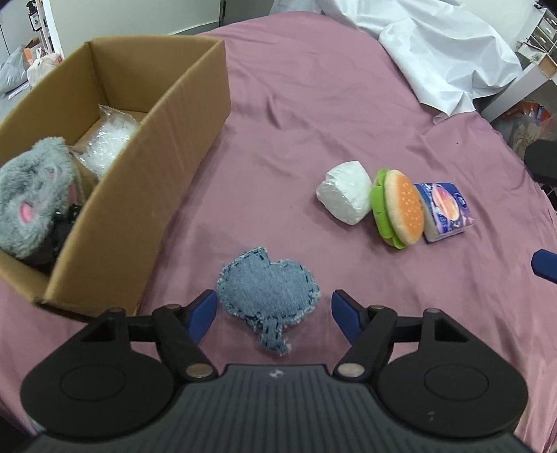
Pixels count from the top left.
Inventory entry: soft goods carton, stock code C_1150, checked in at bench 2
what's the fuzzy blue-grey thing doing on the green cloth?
The cloth isn't green, it's pink, and the fuzzy blue-grey thing is just lying on it.

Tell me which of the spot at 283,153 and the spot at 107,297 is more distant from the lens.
spot at 283,153

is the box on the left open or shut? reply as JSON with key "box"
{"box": "open"}

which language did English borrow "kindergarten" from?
German

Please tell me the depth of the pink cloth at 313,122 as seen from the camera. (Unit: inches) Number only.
9.5

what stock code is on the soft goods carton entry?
The stock code is C_1150.

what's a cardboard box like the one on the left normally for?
storing or carrying things

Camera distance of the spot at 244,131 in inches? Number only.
9.1

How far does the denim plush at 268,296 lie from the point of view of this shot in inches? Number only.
6.0

